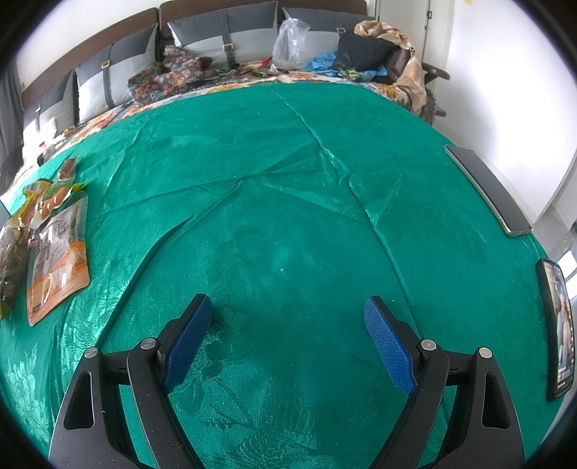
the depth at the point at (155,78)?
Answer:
653 millimetres
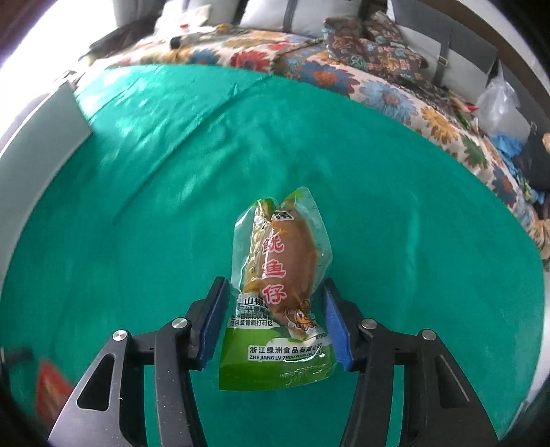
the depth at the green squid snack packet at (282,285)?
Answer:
95 millimetres
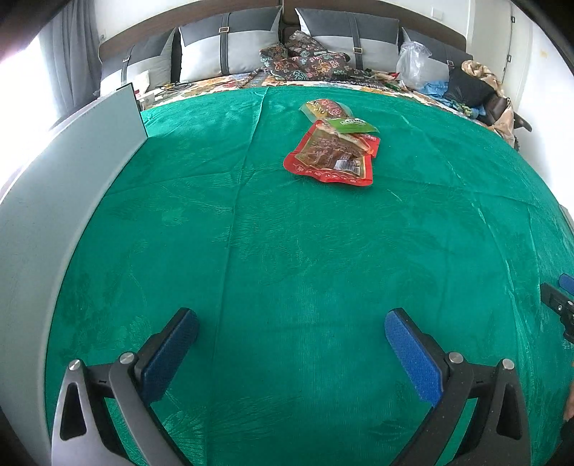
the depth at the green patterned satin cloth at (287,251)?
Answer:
139 millimetres
